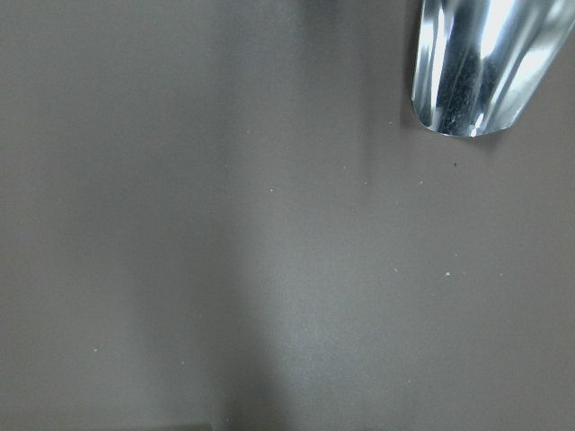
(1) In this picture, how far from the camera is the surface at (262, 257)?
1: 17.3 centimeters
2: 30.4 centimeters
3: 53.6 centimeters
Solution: 2
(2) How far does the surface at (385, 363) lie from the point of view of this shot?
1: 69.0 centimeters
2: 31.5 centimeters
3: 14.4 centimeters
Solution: 2
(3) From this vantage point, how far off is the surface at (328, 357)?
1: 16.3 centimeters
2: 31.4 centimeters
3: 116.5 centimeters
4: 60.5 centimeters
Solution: 2
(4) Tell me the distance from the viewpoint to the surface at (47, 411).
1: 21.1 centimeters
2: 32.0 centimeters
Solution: 2
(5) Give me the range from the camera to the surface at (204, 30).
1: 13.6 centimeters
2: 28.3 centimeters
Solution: 2
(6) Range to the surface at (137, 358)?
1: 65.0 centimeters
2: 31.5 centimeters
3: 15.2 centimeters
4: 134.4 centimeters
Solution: 2
